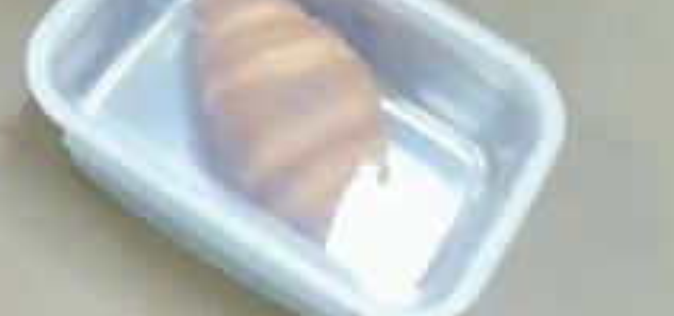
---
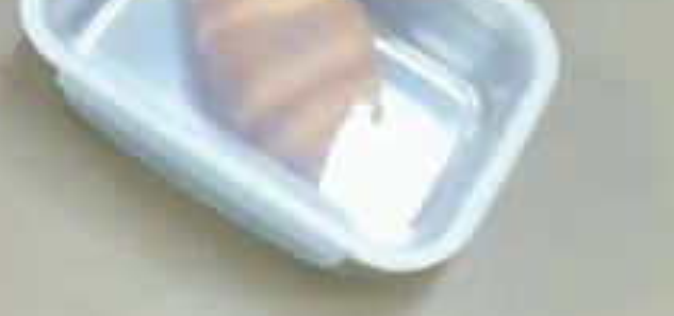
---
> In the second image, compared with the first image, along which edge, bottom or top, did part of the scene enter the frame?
Bottom.
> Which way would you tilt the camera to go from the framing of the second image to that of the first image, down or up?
Up.
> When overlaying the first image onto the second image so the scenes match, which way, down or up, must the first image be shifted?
Up.
